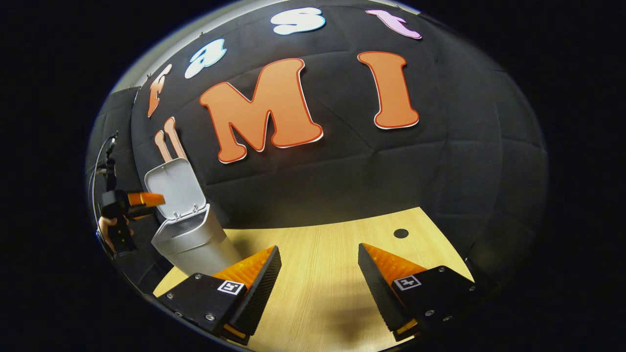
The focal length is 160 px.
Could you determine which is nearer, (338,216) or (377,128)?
(377,128)

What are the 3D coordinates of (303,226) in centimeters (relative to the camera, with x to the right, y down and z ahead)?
(-4.4, 23.1, 66.4)

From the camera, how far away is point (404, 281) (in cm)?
6.5

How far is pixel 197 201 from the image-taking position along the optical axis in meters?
0.448

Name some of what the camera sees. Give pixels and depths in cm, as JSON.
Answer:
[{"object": "wooden table", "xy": [323, 294], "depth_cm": 32.0}]

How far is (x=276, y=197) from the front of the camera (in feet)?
1.958

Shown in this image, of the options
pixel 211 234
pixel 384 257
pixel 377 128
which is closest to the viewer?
pixel 384 257

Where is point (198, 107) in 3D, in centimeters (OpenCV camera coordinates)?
(-45.1, -32.1, 42.4)

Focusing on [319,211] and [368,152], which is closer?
[368,152]

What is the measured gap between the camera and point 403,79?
34.1 centimetres

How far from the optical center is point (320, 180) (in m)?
0.544

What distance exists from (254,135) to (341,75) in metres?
0.351

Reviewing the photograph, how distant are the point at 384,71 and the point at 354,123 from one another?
0.233 m

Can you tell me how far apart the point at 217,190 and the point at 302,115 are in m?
0.509

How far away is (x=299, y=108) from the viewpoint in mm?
424

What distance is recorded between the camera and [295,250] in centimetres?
53.1

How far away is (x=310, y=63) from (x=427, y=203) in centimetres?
76.2

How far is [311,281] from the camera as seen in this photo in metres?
0.375
